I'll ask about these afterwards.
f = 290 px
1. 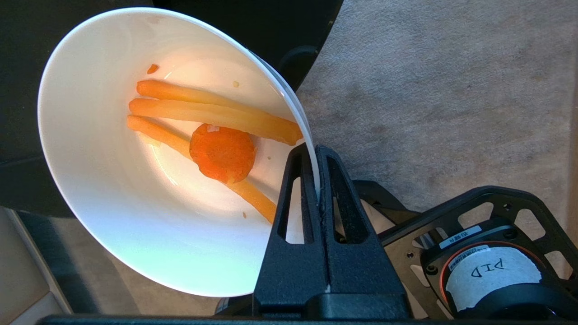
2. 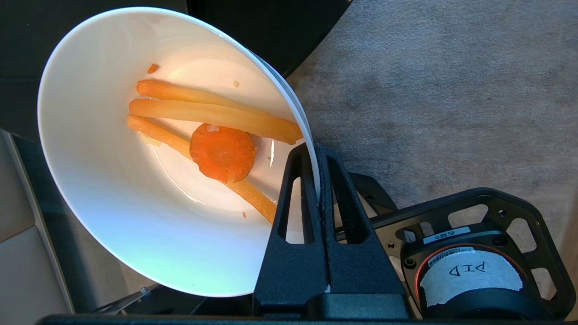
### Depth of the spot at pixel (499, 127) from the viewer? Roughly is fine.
683mm.

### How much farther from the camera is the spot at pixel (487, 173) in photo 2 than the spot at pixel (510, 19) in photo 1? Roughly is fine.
98mm.

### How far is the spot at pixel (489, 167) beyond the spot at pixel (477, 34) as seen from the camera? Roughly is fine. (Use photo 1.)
106mm.

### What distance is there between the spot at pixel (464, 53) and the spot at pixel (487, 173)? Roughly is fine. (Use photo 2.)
305mm.

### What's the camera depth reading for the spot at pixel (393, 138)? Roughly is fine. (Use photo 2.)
756mm.

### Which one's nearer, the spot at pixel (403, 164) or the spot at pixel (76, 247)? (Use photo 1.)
The spot at pixel (403, 164).

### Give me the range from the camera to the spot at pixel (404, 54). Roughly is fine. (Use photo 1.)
691mm.

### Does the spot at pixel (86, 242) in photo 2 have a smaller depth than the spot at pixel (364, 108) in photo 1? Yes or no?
No.

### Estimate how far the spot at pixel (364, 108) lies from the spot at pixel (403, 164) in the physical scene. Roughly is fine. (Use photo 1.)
193mm.

